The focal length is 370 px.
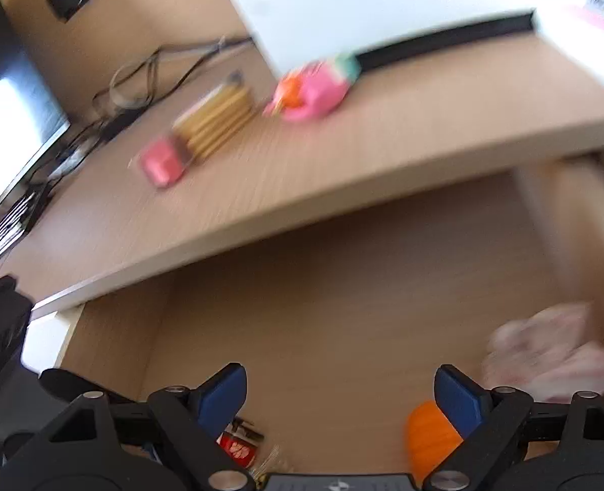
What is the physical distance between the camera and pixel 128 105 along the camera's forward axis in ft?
2.469

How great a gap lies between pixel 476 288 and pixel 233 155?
19.8cm

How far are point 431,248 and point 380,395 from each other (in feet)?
0.394

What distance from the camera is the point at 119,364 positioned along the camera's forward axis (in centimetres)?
31.0

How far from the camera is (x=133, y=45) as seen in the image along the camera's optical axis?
0.678m

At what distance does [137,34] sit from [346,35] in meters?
0.615

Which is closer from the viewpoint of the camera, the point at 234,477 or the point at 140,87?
the point at 234,477

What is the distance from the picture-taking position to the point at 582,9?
0.160m

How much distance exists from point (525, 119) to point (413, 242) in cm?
14.5

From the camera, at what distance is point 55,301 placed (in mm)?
298

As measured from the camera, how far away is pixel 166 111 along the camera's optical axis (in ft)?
1.789

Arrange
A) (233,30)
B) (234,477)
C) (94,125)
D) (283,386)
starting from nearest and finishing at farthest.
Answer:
(234,477) < (283,386) < (233,30) < (94,125)

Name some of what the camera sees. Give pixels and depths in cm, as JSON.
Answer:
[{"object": "small pink box", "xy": [161, 165], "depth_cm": 28.8}, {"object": "yellow ribbed block", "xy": [214, 117], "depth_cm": 28.8}, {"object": "pink toy", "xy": [315, 87], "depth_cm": 24.1}]

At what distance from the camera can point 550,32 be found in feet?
0.679

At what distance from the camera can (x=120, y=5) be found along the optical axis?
2.010ft

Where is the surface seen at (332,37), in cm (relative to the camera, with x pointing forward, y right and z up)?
(27.8, 2.1, 17.2)

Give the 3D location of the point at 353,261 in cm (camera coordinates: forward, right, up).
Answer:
(30.7, 4.2, -1.3)

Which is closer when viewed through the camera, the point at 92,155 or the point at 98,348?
the point at 98,348
